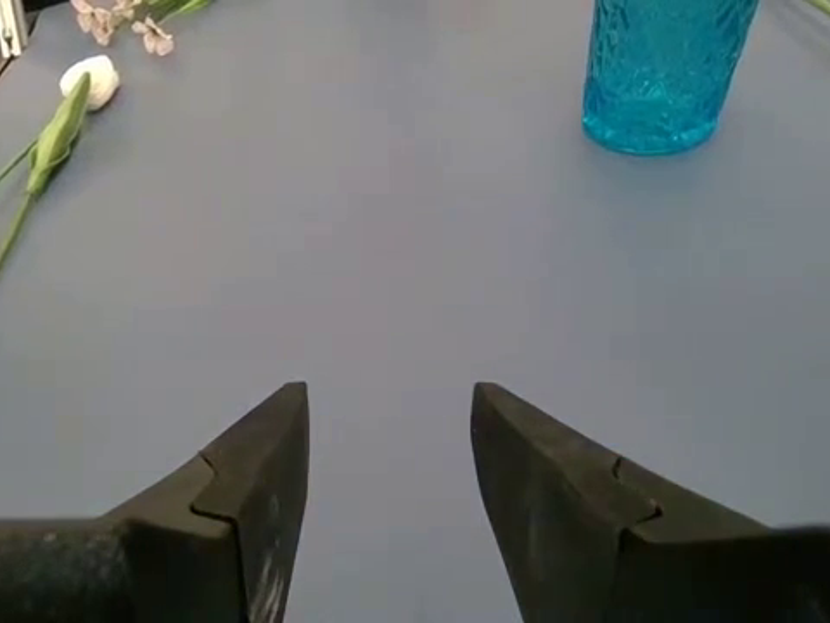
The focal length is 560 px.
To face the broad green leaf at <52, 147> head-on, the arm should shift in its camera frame up.
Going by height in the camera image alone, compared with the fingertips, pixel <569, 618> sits lower.
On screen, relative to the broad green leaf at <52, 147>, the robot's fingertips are lower.
